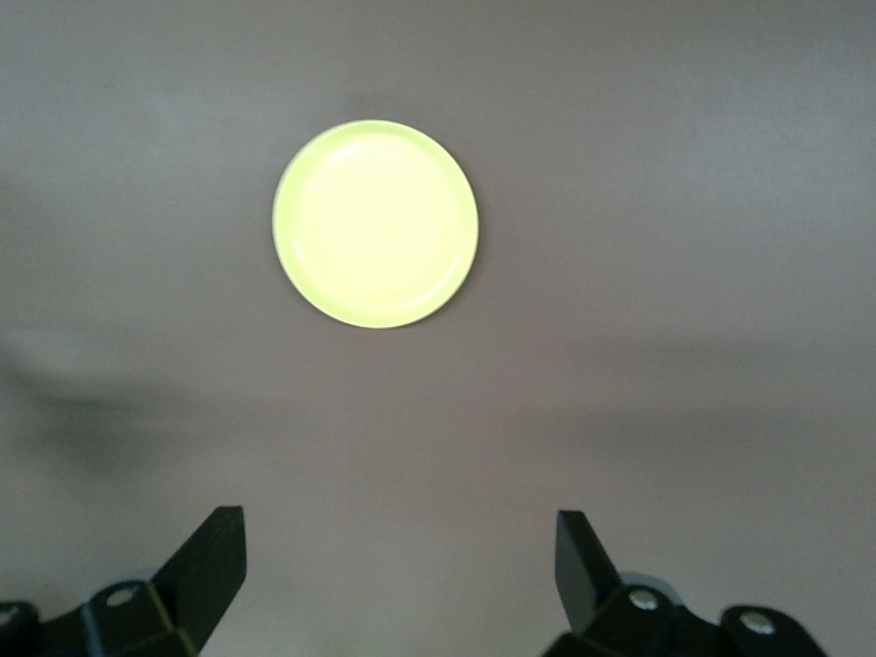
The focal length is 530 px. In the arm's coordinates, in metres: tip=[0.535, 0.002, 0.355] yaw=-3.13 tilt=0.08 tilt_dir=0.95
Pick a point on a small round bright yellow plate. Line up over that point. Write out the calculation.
Small round bright yellow plate: pixel (375, 212)
Going straight down, the gripper lands at: (442, 327)
Gap right in the image ≈ -0.060 m
Gap up in the image ≈ 0.110 m
Image right, in the arm's axes = (cos(yaw), sin(yaw)) = (cos(-3.13), sin(-3.13)) = (-1.000, -0.012)
Image up, in the arm's axes = (-sin(yaw), cos(yaw)) = (0.012, -1.000)
Move = gap right * image right + gap up * image up = -0.060 * (-1.000, -0.012) + 0.110 * (0.012, -1.000) = (0.061, -0.109) m
Target = tip + move = (0.535, 0.002) + (0.061, -0.109) = (0.596, -0.107) m
Length of the move = sqrt(0.061^2 + (-0.109)^2) = 0.125 m
Lined up before the move (within 0.02 m)? 0.125 >= 0.02, so no
